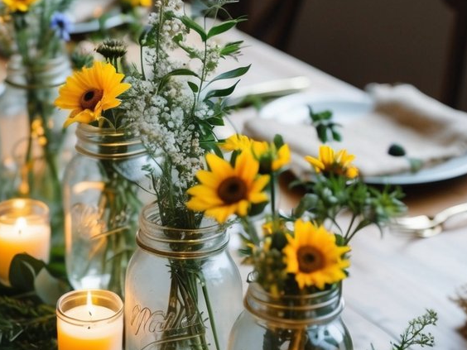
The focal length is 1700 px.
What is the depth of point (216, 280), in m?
1.364
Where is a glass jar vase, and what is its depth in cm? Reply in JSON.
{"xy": [179, 312], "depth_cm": 136.8}
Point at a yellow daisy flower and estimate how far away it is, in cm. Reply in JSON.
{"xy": [227, 187], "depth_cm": 120.9}
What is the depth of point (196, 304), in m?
1.360
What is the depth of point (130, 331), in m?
1.402
